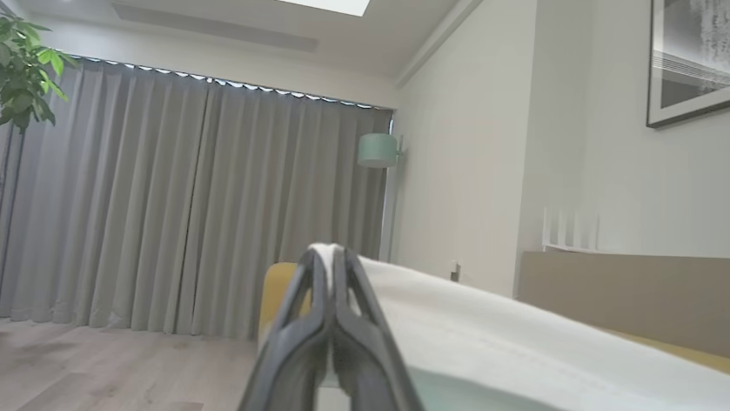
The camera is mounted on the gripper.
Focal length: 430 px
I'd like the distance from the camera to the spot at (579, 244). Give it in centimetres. Around 170.3 cm.
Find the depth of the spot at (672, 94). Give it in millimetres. Around 1461 mm.
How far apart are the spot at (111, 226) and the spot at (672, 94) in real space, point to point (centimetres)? Around 333.0 cm.
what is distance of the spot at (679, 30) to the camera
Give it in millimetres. Around 1469 mm.
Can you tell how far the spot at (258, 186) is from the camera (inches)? Around 131.5 in.
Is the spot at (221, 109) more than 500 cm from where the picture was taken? No.
